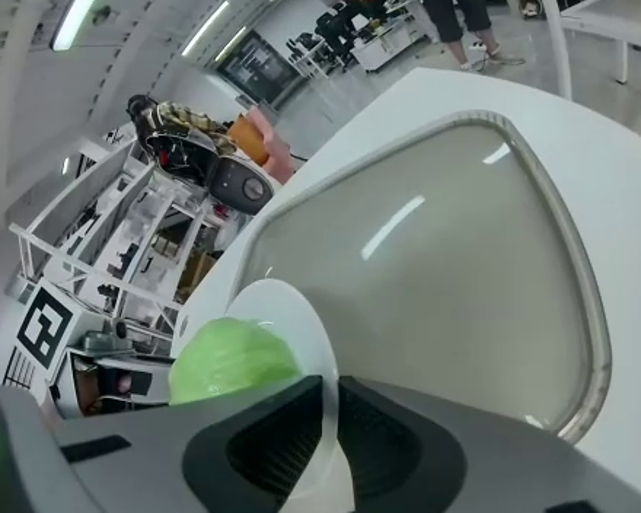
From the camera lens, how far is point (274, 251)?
0.983 ft

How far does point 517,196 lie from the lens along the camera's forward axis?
0.110 m

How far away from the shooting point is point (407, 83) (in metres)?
0.281

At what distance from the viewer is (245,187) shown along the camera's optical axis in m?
1.359

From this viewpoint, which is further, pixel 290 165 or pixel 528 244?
pixel 290 165

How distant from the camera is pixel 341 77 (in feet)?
11.850

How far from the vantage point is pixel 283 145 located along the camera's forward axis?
205.0cm

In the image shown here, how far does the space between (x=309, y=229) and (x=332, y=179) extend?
7.2 centimetres

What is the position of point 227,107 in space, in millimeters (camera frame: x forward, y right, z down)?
(4902, -2387, -3823)

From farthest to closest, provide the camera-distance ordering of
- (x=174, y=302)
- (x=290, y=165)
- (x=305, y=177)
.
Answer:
(x=290, y=165), (x=174, y=302), (x=305, y=177)

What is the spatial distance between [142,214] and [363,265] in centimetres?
272.7

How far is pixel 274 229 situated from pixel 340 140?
0.175 metres

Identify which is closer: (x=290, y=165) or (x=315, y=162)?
(x=315, y=162)

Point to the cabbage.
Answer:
(230, 357)

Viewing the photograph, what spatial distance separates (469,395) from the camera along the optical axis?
0.281ft

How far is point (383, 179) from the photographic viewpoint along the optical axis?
0.687 ft

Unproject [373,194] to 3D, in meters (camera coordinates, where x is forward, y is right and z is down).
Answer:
(0.210, 0.052, -0.061)

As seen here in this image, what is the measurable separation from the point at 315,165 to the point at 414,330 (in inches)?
11.83
